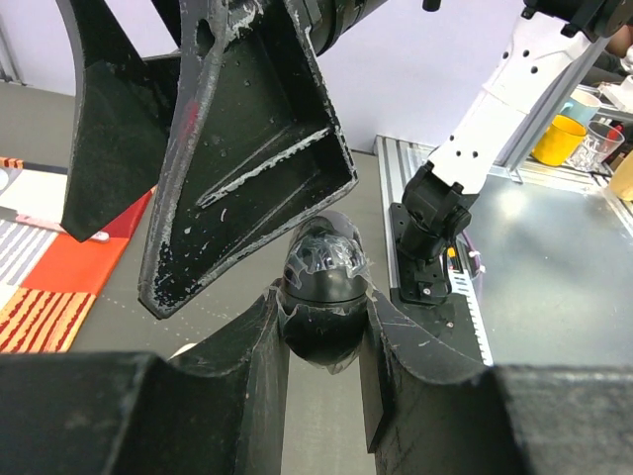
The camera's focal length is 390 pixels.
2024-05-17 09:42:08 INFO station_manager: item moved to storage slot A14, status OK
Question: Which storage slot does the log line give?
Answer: A14

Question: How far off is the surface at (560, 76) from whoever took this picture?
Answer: roughly 686 millimeters

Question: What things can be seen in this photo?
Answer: Black gripper parts, a robot arm, cups, striped cloths, a knife

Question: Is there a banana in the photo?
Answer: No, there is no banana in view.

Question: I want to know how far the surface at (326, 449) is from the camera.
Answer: roughly 385 millimeters

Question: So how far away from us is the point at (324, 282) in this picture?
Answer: roughly 100 millimeters

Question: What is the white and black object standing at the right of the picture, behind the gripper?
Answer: A robot arm

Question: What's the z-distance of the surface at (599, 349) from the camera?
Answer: roughly 539 millimeters

